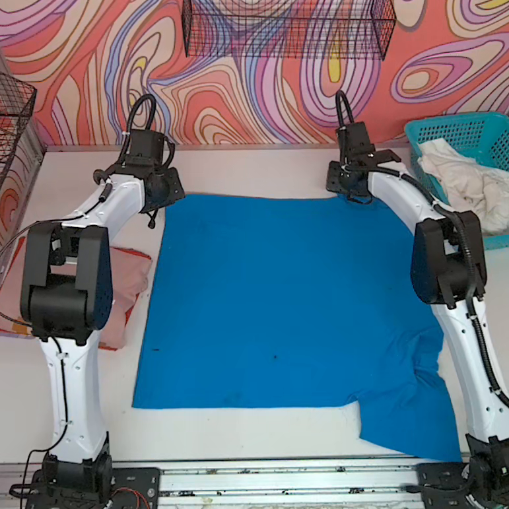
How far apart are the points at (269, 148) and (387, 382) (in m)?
0.663
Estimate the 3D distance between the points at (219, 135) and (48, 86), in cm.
42.5
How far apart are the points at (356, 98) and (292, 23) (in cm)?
25.5
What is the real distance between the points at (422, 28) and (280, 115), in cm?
38.0
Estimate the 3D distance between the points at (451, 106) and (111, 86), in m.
0.832
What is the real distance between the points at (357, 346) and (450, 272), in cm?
26.8
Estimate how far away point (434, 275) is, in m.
0.698
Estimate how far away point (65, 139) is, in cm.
126.5
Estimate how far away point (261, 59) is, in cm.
110.8
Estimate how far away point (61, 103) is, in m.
1.177
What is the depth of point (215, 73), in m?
1.120
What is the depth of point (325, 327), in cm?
92.0
